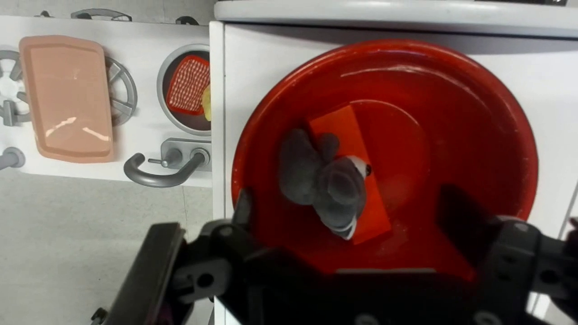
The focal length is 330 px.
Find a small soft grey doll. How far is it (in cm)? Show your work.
Location: (322, 183)
Edge pixels: (281, 145), (364, 205)
Span in the image = √((364 − 281)² + (205 − 145)²) = 102 px
Actual span ≈ 6.2 cm
Distance from the camera = focal length × actual span ÷ span in the image = 330 × 6.2 ÷ 102 = 20.1 cm
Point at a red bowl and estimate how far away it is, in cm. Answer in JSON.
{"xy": [444, 125], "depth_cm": 20.1}
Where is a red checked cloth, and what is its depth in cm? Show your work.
Location: (191, 77)
Edge pixels: (183, 113), (195, 56)
Span in the image = √((195 − 183)² + (113 − 56)²) = 58 px
Actual span ≈ 10.6 cm
Distance from the camera = focal length × actual span ÷ span in the image = 330 × 10.6 ÷ 58 = 60.3 cm
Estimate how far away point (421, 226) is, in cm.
22.4
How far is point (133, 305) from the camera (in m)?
0.082
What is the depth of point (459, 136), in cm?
19.7
